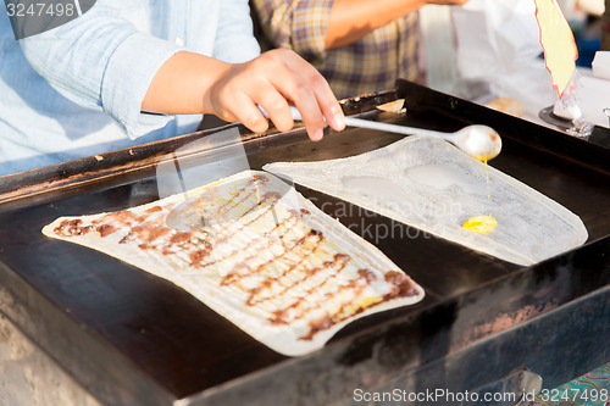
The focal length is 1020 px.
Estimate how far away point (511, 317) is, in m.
0.904
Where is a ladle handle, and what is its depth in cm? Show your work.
Location: (383, 126)
Endpoints: (261, 109), (454, 138)
Size in pixels = √((454 − 261)² + (138 − 109)²) = 195 px
True size ≈ 19.8 cm
Depth = focal length × true size ÷ size in pixels = 1020 × 19.8 ÷ 195 = 103.6 cm
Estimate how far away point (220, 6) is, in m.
1.330
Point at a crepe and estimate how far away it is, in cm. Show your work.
Location: (251, 259)
Endpoints: (57, 218), (420, 299)
Size in pixels = √((420 − 57)² + (299 − 218)²) = 372 px
True size ≈ 35.3 cm
Depth = focal length × true size ÷ size in pixels = 1020 × 35.3 ÷ 372 = 96.8 cm
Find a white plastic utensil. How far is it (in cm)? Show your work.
Location: (461, 138)
Endpoints: (259, 106), (500, 145)
Size in pixels = √((500 − 259)² + (145 − 106)²) = 244 px
True size ≈ 26.1 cm
Depth = focal length × true size ÷ size in pixels = 1020 × 26.1 ÷ 244 = 109.1 cm
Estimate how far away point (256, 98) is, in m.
0.959
